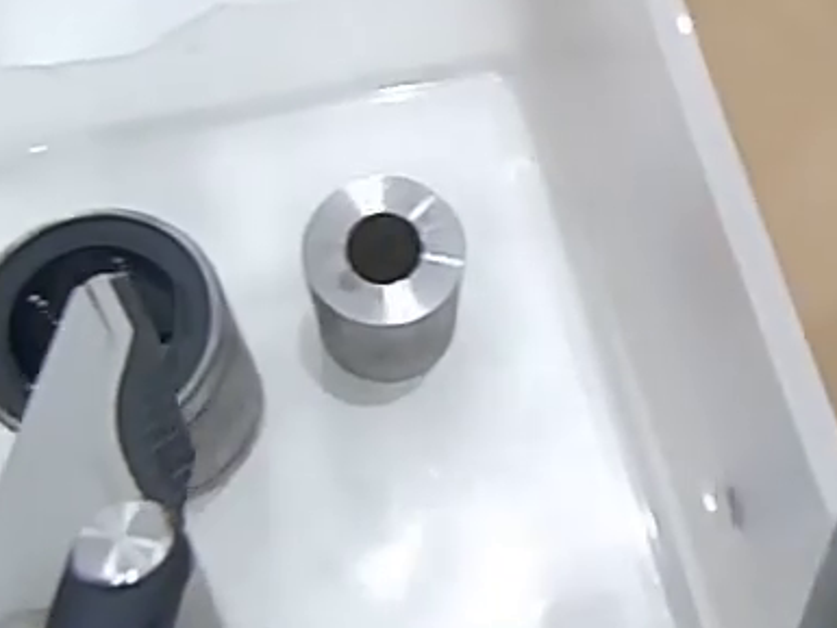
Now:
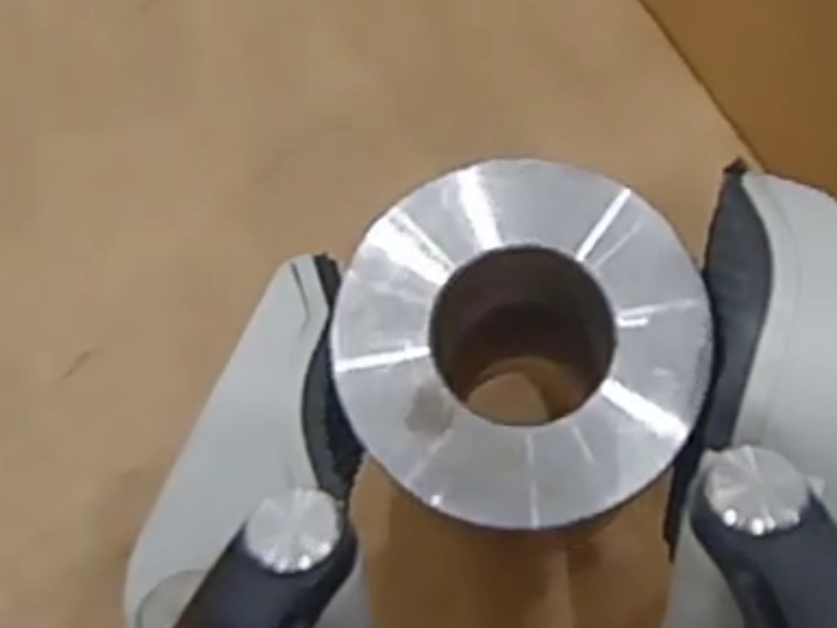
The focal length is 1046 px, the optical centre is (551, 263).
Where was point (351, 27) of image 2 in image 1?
out of view
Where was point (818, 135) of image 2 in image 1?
out of view
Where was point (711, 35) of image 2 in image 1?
out of view
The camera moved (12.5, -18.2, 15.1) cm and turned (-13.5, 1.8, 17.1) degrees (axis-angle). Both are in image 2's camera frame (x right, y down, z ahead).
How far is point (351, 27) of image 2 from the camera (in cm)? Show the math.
Match in image 1: out of view, so can't triangulate
Estimated depth ≈ 17.3 cm
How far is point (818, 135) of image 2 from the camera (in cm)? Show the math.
Match in image 1: out of view, so can't triangulate
Estimated depth ≈ 15.3 cm
